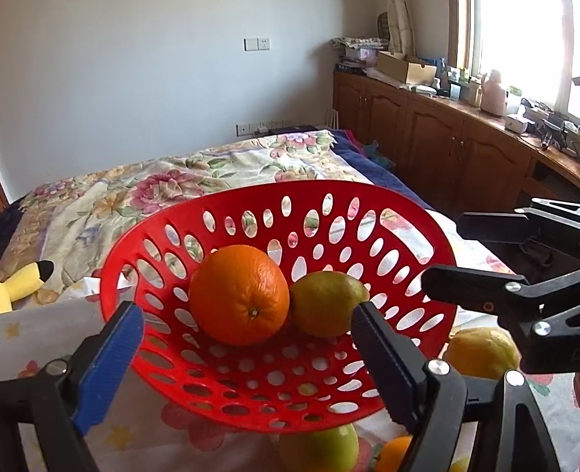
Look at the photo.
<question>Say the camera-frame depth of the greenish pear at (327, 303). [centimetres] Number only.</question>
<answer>22.3</answer>
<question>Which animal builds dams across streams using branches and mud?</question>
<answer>Beavers build dams across streams using branches and mud.</answer>
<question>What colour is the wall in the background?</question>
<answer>Pale grey</answer>
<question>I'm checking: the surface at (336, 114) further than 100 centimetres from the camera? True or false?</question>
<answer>True.</answer>
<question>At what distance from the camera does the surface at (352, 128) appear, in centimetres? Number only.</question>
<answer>199.3</answer>
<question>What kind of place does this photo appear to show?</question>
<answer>It looks like a room in a home, with a large surface covered in floral fabric and a wooden cabinet by a window.</answer>
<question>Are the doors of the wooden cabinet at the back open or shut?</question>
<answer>The cabinet doors are shut.</answer>
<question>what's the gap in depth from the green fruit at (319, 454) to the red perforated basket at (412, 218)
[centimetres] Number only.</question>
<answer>9.9</answer>
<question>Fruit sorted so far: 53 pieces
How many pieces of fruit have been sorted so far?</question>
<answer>So far, 53 pieces of fruit have been sorted.</answer>
